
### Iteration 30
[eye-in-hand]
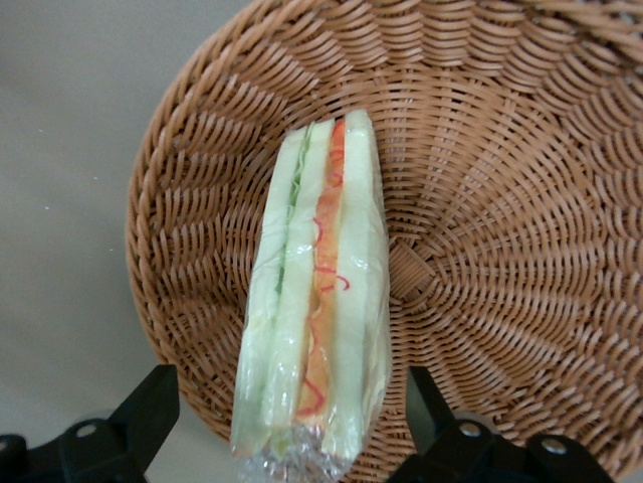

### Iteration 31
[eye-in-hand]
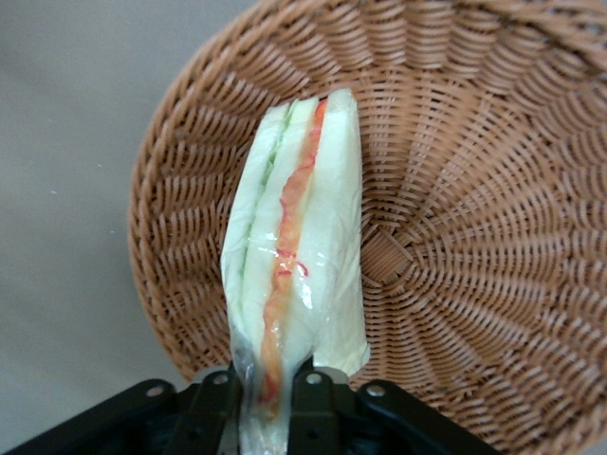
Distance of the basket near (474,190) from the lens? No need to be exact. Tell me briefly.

Around 0.21 m.

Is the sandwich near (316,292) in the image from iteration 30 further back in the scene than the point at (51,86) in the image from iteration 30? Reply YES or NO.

NO

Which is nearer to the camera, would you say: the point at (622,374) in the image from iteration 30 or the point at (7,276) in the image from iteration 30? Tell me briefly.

The nearer one is the point at (622,374) in the image from iteration 30.

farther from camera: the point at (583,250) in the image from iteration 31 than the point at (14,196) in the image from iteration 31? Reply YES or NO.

NO

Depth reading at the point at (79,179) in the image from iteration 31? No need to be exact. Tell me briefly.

0.27 m or so.

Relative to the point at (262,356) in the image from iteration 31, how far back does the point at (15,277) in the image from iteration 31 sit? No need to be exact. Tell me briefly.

Something like 0.19 m.

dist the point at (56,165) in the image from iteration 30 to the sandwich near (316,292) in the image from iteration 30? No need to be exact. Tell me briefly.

They're about 0.22 m apart.

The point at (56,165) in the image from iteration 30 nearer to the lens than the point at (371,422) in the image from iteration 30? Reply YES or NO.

NO

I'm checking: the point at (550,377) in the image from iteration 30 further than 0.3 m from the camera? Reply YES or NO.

NO

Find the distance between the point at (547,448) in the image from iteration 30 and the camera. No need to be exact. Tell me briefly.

About 0.09 m from the camera.

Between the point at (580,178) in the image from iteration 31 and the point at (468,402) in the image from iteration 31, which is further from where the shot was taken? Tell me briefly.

I think the point at (468,402) in the image from iteration 31.

